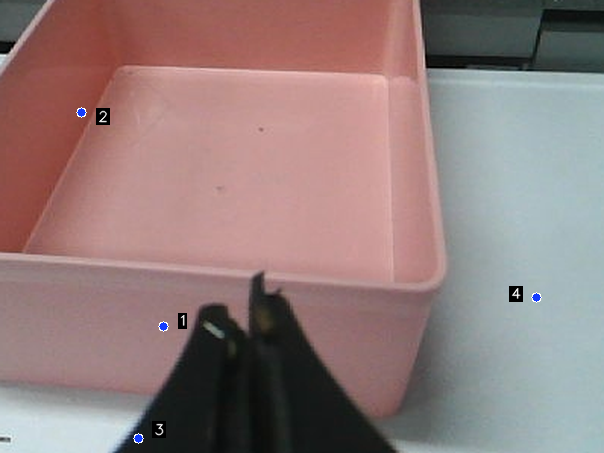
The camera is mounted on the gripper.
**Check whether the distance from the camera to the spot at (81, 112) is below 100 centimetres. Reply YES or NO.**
YES

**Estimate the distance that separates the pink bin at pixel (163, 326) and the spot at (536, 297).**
21.2 centimetres

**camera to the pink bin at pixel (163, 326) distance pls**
32.5 centimetres

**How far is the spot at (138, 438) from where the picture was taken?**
7.9 centimetres

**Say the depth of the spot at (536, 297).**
42.6 centimetres

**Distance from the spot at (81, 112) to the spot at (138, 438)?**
46.9 centimetres

